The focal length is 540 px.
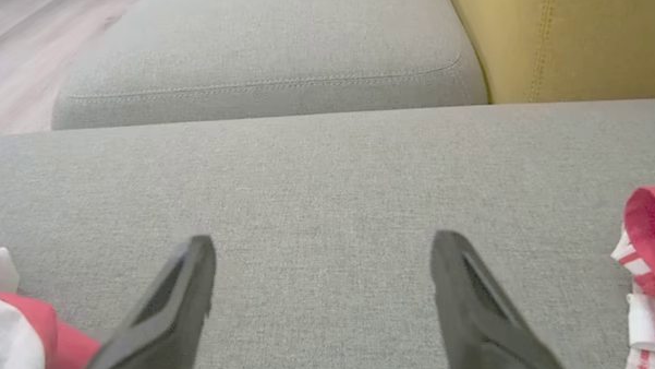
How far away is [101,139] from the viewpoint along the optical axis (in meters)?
0.491

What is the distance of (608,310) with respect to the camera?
0.866ft

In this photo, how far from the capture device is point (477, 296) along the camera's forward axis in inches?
3.53

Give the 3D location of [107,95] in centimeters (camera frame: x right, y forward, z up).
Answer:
(-27.7, 67.0, 11.1)

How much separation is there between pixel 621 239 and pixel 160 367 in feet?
0.868

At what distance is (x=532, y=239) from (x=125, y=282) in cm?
23.6

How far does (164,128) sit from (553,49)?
0.401 meters

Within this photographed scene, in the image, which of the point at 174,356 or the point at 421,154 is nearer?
the point at 174,356

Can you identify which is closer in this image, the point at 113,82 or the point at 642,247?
the point at 642,247

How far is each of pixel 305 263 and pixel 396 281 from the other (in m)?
0.053

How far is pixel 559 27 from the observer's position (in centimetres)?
54.9

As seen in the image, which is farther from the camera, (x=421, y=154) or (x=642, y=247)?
(x=421, y=154)

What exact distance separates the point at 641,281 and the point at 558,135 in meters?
0.177

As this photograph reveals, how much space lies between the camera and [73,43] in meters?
1.929

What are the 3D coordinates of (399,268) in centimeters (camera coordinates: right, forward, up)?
(3.9, 29.6, -4.6)

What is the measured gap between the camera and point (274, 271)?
30.3 centimetres

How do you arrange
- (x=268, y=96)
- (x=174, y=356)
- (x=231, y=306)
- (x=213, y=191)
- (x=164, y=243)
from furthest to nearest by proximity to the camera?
(x=268, y=96)
(x=213, y=191)
(x=164, y=243)
(x=231, y=306)
(x=174, y=356)

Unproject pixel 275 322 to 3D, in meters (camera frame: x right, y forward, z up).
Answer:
(-0.027, 0.273, -0.071)

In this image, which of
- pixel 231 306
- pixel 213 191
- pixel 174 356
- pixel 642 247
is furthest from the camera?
pixel 213 191

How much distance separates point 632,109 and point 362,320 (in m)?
0.327

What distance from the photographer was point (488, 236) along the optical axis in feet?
1.025

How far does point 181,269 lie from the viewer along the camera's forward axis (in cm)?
9.7

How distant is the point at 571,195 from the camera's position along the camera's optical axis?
13.43 inches
